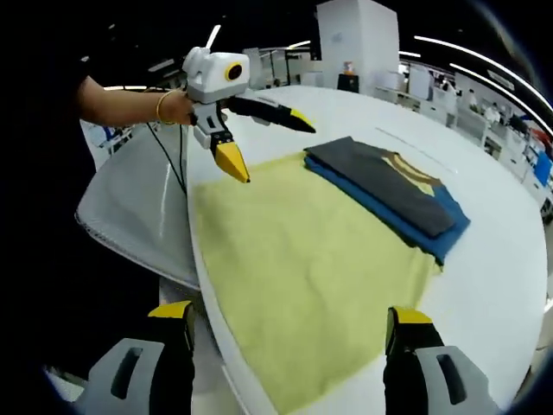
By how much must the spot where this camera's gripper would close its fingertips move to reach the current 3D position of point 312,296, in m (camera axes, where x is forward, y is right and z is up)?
(0.048, 0.015, -0.019)

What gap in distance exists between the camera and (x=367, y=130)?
0.471m

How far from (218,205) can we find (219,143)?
0.143 meters

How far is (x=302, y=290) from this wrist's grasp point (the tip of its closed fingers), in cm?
5.6

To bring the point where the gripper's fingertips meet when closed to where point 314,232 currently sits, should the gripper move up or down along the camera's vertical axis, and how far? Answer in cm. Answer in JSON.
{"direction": "up", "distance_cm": 4.4}

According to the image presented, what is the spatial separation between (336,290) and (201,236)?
19.7 centimetres

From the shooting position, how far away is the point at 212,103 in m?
0.184

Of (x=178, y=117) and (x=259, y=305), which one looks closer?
(x=259, y=305)

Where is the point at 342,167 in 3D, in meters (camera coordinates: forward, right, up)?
(0.314, 0.102, 0.102)

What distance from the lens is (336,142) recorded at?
39.4 centimetres

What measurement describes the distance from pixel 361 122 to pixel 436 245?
1.720ft

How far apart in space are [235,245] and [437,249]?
265 millimetres

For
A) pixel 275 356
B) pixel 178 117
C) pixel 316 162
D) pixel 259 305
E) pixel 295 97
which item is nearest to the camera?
pixel 275 356

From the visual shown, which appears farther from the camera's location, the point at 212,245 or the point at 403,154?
the point at 403,154

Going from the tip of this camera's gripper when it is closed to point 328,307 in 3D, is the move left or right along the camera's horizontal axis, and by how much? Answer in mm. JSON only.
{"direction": "right", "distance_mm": 30}

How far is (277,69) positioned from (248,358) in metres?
6.098

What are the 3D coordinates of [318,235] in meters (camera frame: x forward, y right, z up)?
(0.227, 0.040, -0.016)

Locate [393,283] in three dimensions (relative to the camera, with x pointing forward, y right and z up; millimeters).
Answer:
(168, 117, -66)

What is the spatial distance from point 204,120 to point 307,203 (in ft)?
0.595

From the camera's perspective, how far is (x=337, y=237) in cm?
22.2

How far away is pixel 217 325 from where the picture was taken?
6.36 inches

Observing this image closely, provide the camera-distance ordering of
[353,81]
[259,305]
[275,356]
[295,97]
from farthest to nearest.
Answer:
[353,81]
[295,97]
[259,305]
[275,356]

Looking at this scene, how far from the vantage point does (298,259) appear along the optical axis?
0.678 feet

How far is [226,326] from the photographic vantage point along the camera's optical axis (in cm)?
16.1

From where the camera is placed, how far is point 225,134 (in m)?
0.172

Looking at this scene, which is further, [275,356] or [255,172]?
[255,172]

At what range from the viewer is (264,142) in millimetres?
451
